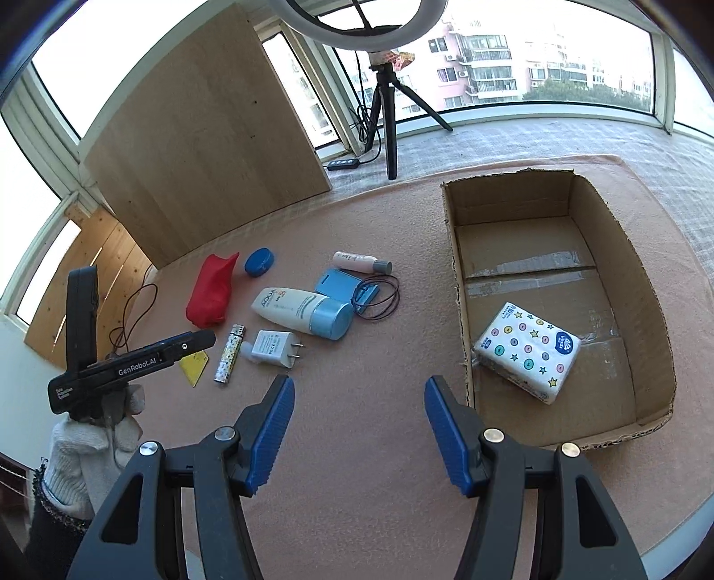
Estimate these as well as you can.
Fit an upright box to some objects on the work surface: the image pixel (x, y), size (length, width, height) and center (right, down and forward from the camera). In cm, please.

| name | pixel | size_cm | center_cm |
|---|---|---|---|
| small white bottle | [316, 314] | [12.8, 4.2, 2.8] | [-6.3, 2.5, 29.4] |
| white power adapter | [275, 348] | [8.0, 3.4, 2.2] | [-9.5, 6.4, 28.5] |
| small white bottle | [367, 264] | [7.1, 1.8, 1.9] | [0.6, -2.7, 30.6] |

